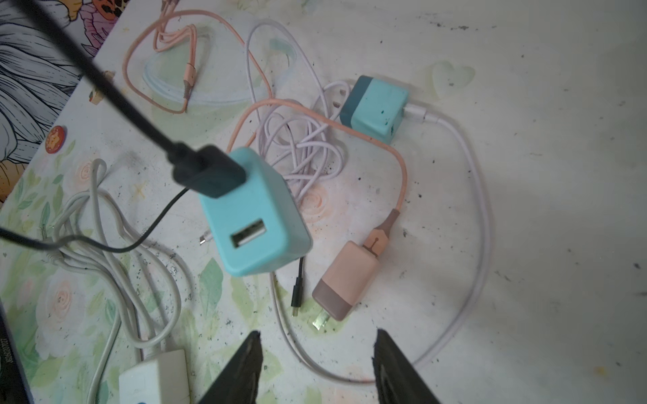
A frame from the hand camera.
How far apart are the point at (301,18) and the point at (464,309) in real space, point to point?
=> around 325 millimeters
I want to know how far the teal charger at (258,216) is from the camera.
=> around 75 millimeters
camera to the point at (554,89) distance pls
=> around 167 millimeters
Can you measure the teal charger at (258,216) to the point at (233,351)?
=> around 186 millimeters
I need to know which of the point at (102,356) and the point at (233,351) is farther from the camera.
=> the point at (102,356)
